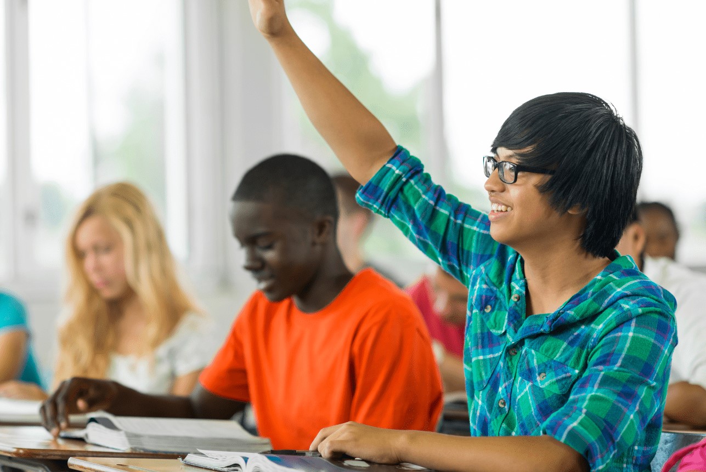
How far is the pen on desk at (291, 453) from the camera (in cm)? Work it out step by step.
Opposite edges: (262, 452), (321, 455)
True size: about 8.3 cm
Apparent size = sqrt((321 - 262)^2 + (455 - 452)^2) = 59 px
Focal length: about 1850 px
Depth = focal length * true size / apparent size = 1850 * 8.3 / 59 = 260.3 cm
